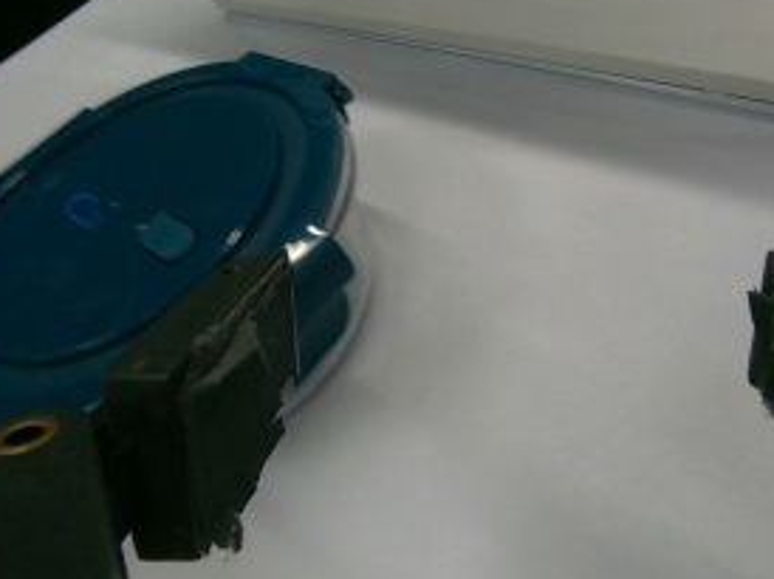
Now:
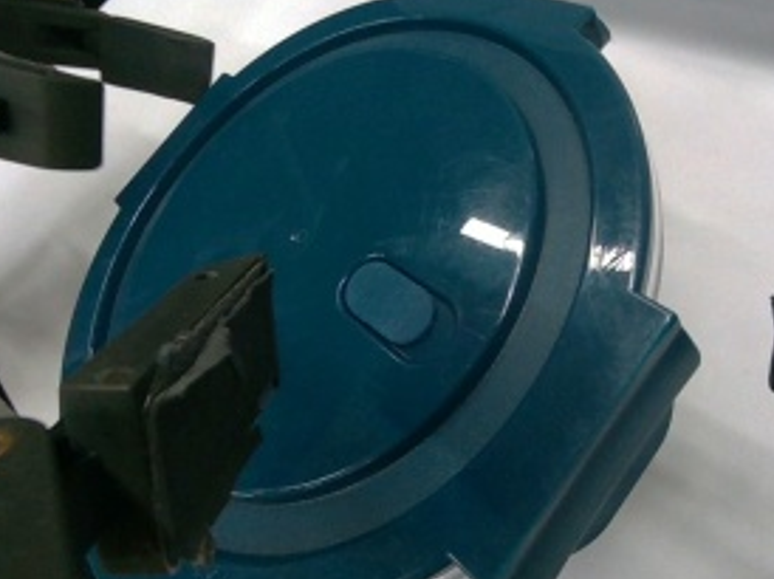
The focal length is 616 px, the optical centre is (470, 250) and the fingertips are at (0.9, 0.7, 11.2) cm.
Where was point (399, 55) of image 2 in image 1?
[213, 99]
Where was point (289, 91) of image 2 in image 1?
[134, 120]
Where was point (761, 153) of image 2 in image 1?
[471, 188]
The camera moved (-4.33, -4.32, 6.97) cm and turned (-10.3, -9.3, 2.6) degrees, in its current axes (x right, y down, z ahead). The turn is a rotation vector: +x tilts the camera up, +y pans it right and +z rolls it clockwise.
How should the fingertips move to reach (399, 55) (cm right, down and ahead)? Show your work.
In image 1: (213, 99)
Lens distortion: small
Without the rotation = (213, 99) rotated by (10.3, 9.3, -2.6) degrees = (304, -3)
Parallax in x = 304 - 399 = -95 px
Pixels from centre = 304 - 470 = -166 px
Depth = (focal length * move right - pixels from centre * move ahead) / parallax = (616 * (-4.33) - (-166) * 6.97) / (-95) = (-2667.28 - (-1157.02)) / (-95) = -1510.26 / (-95) = 15.9 cm
Right of the camera = (x - centre x) * depth / focal length = (399 - 470) * 15.9 / 616 = -1.8 cm
Down from the camera = (y - centre y) * depth / focal length = (55 - 250) * 15.9 / 616 = -5.0 cm
From the fingertips = (right, down, depth) - fingertips = (-1.8, -5.0, 15.9) - (0.9, 0.7, 11.2) = (-2.7, -5.7, 4.7) cm
Between the fingers? no
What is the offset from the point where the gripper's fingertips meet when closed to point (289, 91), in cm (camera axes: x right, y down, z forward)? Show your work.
In image 1: (134, 120)
Lens distortion: small
Without the rotation = (134, 120) rotated by (10.3, 9.3, -2.6) degrees = (233, 26)
Parallax in y = 26 - 91 = -65 px
Pixels from centre = 26 - 250 = -224 px
Depth = (focal length * move down - pixels from centre * move ahead) / parallax = (616 * (-4.32) - (-224) * 6.97) / (-65) = (-2661.12 - (-1561.28)) / (-65) = -1099.84 / (-65) = 16.9 cm
Right of the camera = (x - centre x) * depth / focal length = (289 - 470) * 16.9 / 616 = -5.0 cm
Down from the camera = (y - centre y) * depth / focal length = (91 - 250) * 16.9 / 616 = -4.4 cm
From the fingertips = (right, down, depth) - fingertips = (-5.0, -4.4, 16.9) - (0.9, 0.7, 11.2) = (-5.9, -5.1, 5.7) cm
Between the fingers? no
